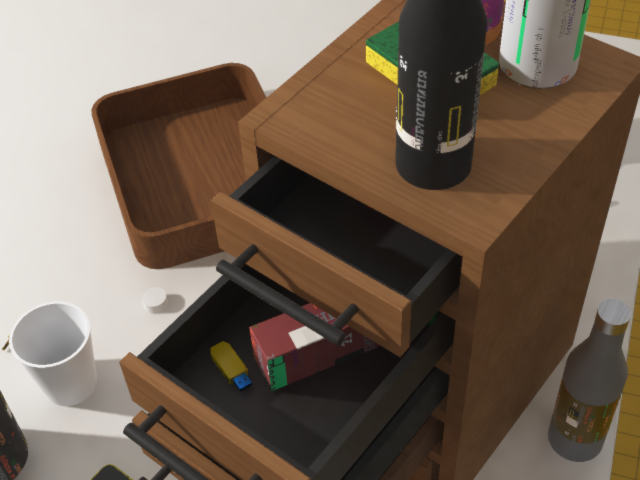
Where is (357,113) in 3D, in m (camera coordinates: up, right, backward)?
(0.105, 0.031, -0.834)

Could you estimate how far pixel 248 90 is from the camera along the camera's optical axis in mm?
1460

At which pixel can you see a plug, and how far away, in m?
[230, 365], 0.855 m

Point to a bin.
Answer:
(176,157)

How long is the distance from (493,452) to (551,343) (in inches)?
5.32

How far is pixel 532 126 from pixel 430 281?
16.4 centimetres

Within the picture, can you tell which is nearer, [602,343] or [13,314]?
[602,343]

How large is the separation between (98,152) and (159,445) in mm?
728

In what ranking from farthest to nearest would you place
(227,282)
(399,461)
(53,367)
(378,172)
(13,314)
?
(13,314) > (53,367) > (399,461) > (227,282) > (378,172)

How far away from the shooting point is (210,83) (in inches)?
57.07

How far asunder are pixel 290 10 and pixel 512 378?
836 millimetres

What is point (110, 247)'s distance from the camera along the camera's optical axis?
1308 mm

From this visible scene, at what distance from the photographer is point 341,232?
2.798ft

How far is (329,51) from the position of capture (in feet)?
2.909

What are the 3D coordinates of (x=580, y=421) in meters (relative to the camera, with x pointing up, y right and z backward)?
(-0.185, 0.265, -1.024)

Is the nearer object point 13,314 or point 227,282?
point 227,282

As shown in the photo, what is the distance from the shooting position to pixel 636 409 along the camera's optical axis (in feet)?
6.581

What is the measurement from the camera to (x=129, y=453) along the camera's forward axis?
1111 millimetres

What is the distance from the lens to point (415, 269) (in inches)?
32.43
